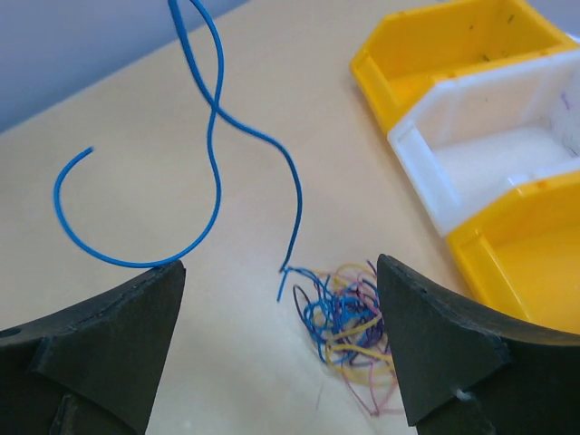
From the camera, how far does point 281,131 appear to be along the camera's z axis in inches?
16.01

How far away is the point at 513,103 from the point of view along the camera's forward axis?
345mm

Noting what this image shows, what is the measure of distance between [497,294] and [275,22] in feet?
1.581

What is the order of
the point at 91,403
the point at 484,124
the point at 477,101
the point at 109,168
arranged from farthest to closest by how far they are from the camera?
the point at 109,168
the point at 484,124
the point at 477,101
the point at 91,403

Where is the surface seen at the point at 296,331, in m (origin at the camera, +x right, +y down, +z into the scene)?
(0.004, 0.089, 0.285)

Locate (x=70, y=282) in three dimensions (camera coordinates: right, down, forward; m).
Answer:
(-0.206, 0.058, 0.330)

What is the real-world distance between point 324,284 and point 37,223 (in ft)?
1.006

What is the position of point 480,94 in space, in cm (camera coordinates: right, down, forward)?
(17.3, -11.5, 32.4)

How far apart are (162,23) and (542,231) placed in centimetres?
58.4

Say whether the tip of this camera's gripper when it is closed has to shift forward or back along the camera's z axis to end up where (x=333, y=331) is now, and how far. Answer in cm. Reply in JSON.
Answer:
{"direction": "forward", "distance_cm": 12.9}

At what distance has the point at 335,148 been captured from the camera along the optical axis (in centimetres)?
38.6

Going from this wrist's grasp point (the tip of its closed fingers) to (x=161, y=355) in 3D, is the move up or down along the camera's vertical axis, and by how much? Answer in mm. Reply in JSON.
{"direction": "down", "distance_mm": 28}

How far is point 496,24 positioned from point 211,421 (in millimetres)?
480

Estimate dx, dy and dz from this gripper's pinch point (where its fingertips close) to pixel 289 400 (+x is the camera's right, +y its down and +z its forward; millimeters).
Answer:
(4, 112, 110)

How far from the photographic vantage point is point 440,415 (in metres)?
0.088

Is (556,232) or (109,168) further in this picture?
(109,168)

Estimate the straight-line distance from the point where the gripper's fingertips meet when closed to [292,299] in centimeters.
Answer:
15.8

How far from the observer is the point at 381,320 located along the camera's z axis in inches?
10.90

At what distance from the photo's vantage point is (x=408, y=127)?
13.03 inches

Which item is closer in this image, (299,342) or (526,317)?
(526,317)

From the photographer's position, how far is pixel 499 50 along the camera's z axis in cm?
39.6

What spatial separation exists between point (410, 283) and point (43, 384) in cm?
9.5

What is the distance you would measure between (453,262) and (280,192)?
0.172 metres

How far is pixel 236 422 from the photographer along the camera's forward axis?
255 mm

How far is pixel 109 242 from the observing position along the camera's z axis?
34.9cm

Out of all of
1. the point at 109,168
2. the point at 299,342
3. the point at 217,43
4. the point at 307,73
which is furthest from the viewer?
the point at 217,43

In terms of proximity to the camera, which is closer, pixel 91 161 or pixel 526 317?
pixel 526 317
